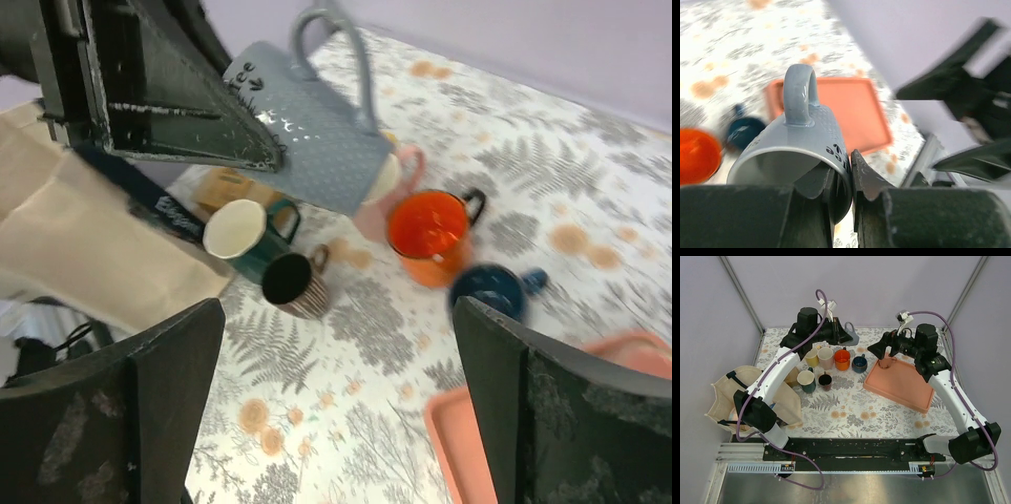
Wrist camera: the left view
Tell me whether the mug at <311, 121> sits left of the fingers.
Yes

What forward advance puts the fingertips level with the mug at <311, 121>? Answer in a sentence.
The gripper's remaining advance to be level with the mug at <311, 121> is 0.09 meters.

